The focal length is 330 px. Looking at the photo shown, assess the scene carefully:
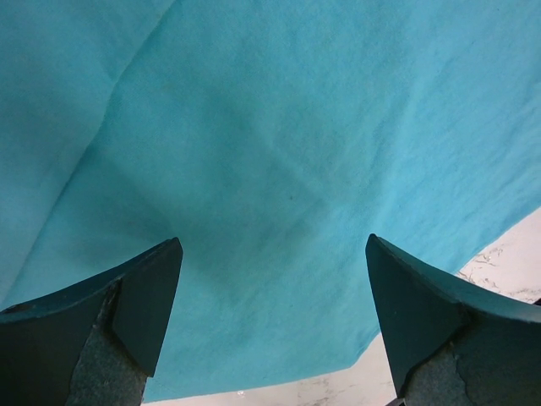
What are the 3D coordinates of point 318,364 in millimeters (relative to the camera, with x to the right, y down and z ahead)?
(31, 116, 237)

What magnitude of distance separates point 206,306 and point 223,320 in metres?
0.015

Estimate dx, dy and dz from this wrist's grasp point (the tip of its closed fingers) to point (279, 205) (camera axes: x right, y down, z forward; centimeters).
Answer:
(0.4, -1.8, 1.1)

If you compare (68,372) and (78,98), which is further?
(78,98)

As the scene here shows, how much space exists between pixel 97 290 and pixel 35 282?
8.7 centimetres

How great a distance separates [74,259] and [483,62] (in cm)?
20.5

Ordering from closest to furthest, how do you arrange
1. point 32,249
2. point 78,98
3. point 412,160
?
1. point 78,98
2. point 32,249
3. point 412,160

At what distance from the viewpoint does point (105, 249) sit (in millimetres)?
148

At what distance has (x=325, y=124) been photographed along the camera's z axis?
0.145 m

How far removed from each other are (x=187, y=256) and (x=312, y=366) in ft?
0.450

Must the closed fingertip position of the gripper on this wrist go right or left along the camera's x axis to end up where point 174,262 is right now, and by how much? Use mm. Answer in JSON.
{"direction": "left", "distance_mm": 41}

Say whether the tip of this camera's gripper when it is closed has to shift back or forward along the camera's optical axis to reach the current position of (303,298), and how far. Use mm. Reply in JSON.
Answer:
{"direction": "forward", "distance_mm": 49}

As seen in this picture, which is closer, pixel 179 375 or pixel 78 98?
pixel 78 98

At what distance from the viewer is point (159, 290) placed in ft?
0.397

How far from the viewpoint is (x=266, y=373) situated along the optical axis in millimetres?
227

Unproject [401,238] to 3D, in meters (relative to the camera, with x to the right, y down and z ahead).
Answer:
(0.074, 0.020, 0.194)

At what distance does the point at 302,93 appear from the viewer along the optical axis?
13.6 cm

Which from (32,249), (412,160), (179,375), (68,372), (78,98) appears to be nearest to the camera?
(68,372)

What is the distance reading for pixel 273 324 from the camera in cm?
20.3

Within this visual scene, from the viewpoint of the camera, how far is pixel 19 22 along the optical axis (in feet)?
0.334

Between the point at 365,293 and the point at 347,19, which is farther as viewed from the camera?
the point at 365,293

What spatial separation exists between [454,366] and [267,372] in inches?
6.92

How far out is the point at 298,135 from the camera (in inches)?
5.70

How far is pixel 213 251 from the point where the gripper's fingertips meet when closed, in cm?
3.3

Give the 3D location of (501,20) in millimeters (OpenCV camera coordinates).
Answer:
(98, -79, 141)

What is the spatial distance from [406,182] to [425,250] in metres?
0.057

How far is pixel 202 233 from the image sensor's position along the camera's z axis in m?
0.157
